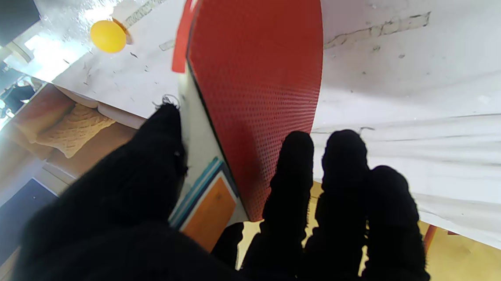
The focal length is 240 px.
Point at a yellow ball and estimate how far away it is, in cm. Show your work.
Position in the image: (107, 34)
Opposite edges: (100, 48), (116, 23)
Apparent span = sqrt((116 - 100)**2 + (48 - 23)**2) = 30 px
Real span ~ 3.8 cm
Depth = focal length * real span / apparent span = 240 * 3.8 / 30 = 30.4 cm
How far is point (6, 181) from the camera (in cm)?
74.6
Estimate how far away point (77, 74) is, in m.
0.546
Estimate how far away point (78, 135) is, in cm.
79.1
